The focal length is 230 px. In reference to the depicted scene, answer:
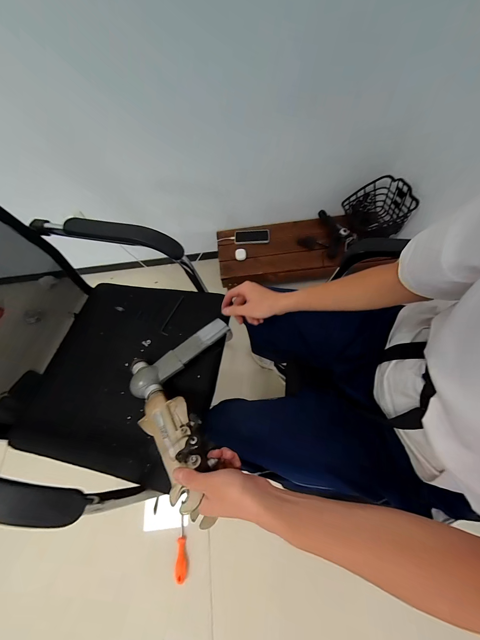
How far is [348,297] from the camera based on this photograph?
0.42 m

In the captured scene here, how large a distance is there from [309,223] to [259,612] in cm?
146.7

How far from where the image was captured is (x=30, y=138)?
2.467 ft

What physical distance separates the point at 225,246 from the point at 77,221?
0.67m

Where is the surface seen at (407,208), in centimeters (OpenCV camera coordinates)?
(64.8, -43.0, 90.6)

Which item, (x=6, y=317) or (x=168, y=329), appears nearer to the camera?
(x=168, y=329)

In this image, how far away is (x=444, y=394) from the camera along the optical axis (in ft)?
0.98

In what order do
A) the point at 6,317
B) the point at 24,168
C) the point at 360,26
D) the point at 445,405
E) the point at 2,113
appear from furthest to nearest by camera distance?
the point at 6,317
the point at 24,168
the point at 2,113
the point at 445,405
the point at 360,26

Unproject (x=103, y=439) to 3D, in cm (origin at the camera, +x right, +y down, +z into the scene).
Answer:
(-30.3, 26.5, 52.1)

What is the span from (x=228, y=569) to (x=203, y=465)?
74.2cm

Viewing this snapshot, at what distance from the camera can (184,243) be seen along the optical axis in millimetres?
1246

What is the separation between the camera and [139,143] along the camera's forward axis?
2.410 feet

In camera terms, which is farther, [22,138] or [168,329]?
[22,138]

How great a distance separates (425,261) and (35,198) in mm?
1280

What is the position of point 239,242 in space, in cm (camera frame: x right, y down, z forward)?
(-0.2, -37.0, 112.3)

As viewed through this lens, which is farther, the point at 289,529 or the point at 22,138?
the point at 22,138

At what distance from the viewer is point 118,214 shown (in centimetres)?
105.0

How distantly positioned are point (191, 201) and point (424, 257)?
920 millimetres

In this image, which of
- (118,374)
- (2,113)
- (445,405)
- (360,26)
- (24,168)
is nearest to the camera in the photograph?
(360,26)

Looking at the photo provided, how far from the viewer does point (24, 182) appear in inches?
34.18

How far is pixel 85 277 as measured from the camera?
1.27 metres

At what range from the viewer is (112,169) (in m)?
0.85

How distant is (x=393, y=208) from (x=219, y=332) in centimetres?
94.5
